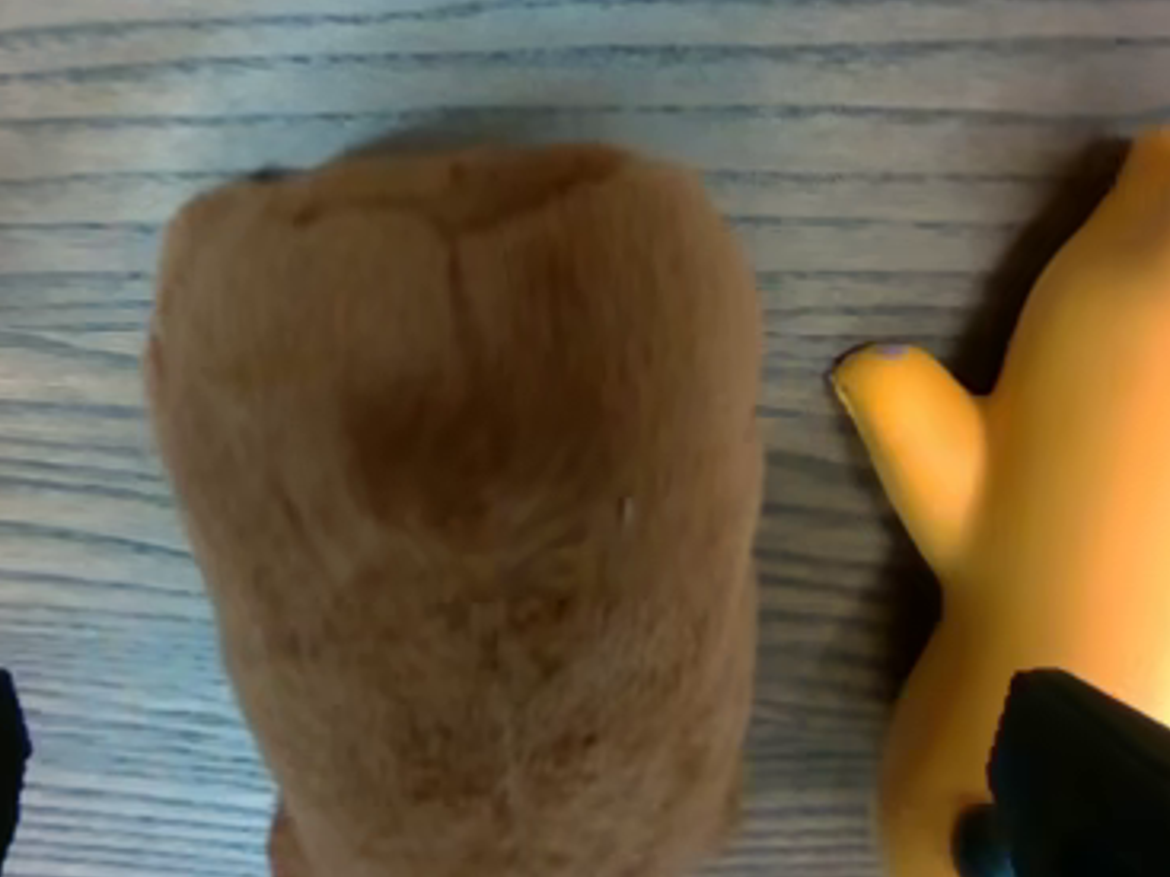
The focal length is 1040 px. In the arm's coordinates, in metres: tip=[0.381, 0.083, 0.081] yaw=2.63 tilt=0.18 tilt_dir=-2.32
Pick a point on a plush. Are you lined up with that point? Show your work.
Plush: pixel (454, 515)
Spot straight below the gripper: (487, 694)
Offset right in the image ≈ -0.004 m
Offset up in the image ≈ 0.017 m
Image right, in the arm's axes = (cos(yaw), sin(yaw)) = (cos(2.63), sin(2.63)) = (-0.872, 0.490)
Image up, in the arm's axes = (-sin(yaw), cos(yaw)) = (-0.490, -0.872)
Move = offset right × image right + offset up × image up = -0.004 × (-0.872, 0.490) + 0.017 × (-0.490, -0.872) = (-0.005, -0.017) m
Target = tip + move = (0.381, 0.083) + (-0.005, -0.017) = (0.376, 0.066) m
Distance to move = √((-0.005)² + (-0.017)²) = 0.018 m
Lined up (within 0.02 m)? 0.018 < 0.02, so yes
